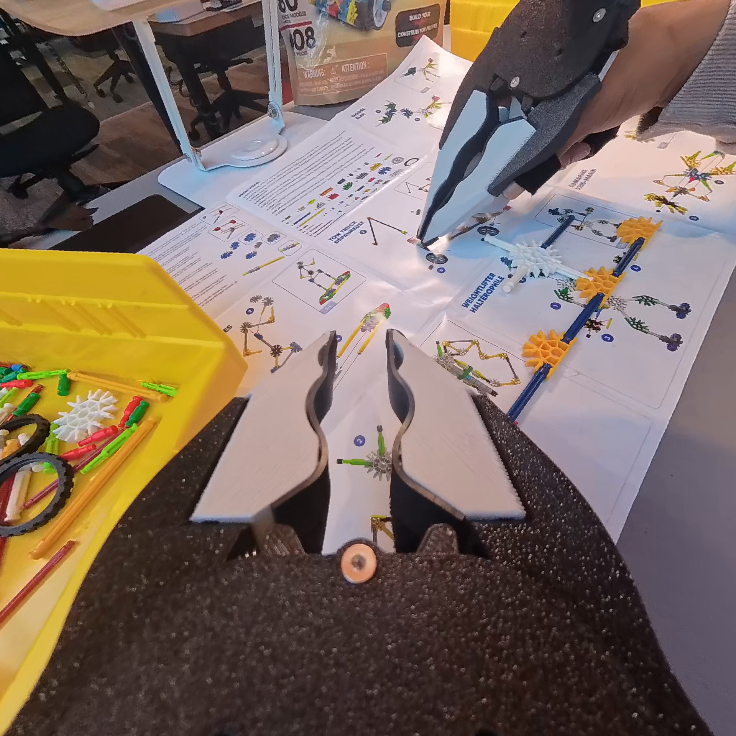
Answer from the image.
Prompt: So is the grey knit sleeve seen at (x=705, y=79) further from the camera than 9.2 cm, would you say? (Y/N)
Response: Y.

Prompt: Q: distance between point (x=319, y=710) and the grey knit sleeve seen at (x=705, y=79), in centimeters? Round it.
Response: 34

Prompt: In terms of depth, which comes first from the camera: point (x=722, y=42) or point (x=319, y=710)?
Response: point (x=319, y=710)

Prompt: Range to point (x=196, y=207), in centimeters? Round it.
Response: 35

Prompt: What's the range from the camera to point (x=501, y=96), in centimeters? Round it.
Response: 21

